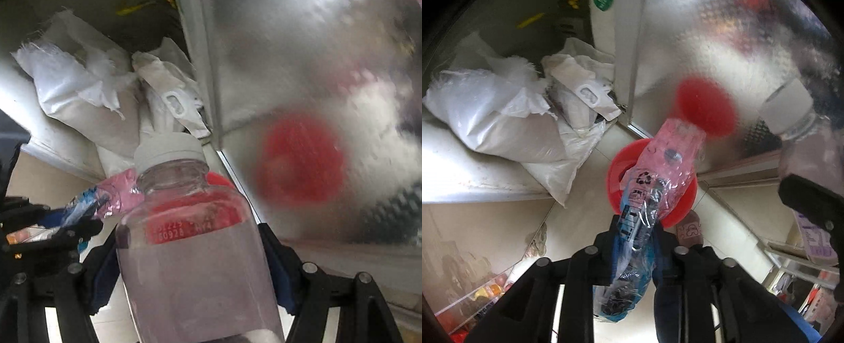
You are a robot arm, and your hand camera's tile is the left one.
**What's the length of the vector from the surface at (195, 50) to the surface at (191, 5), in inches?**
3.5

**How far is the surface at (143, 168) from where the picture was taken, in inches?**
4.3

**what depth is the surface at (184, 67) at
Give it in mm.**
379

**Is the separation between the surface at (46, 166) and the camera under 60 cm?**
Yes.

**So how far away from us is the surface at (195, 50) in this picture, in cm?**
26.7

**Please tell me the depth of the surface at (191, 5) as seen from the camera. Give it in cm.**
18.0

